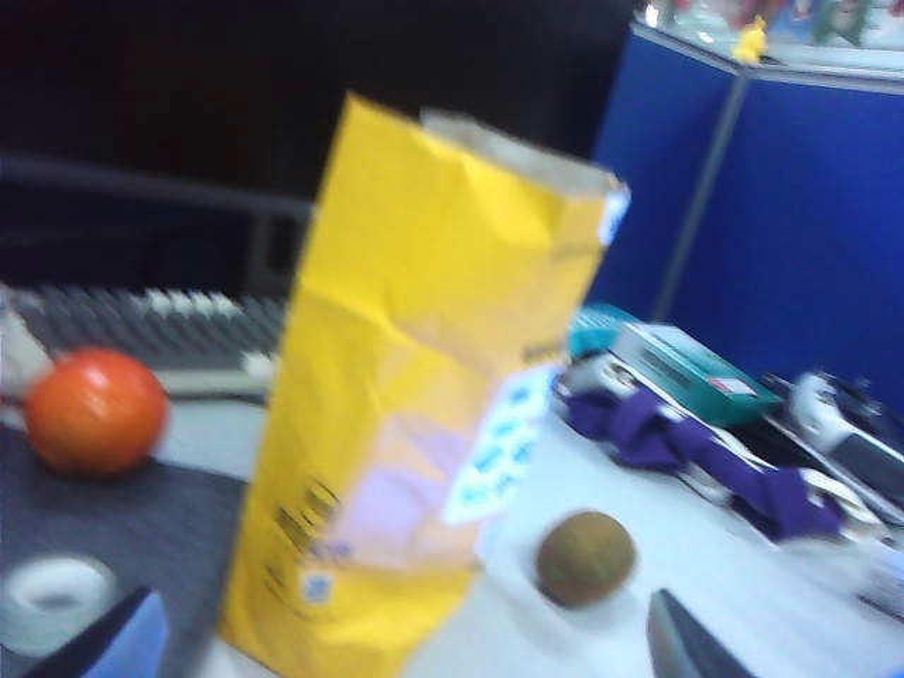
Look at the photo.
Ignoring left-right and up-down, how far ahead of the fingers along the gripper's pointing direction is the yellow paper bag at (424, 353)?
Roughly 6.1 in ahead of the tips.
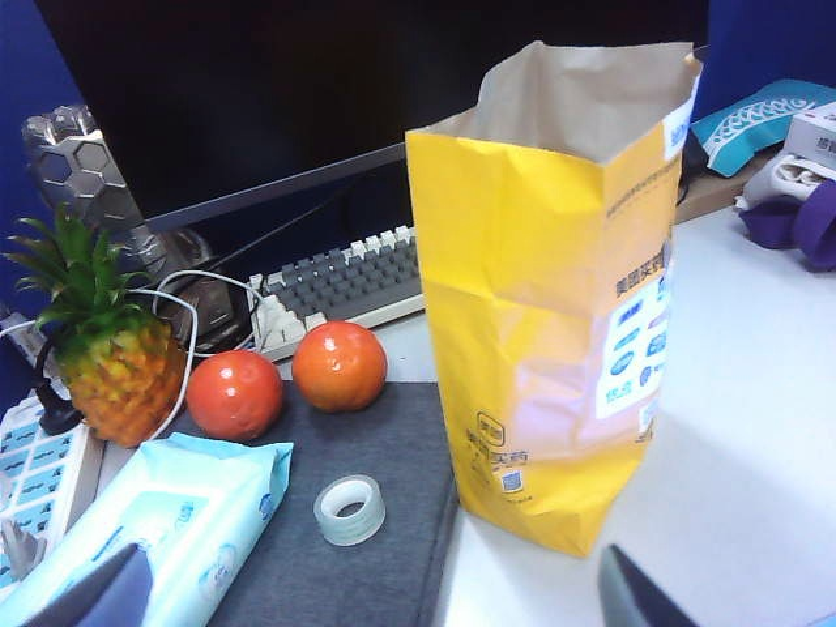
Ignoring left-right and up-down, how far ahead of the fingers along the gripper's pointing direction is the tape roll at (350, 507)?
Roughly 9.3 in ahead of the tips.
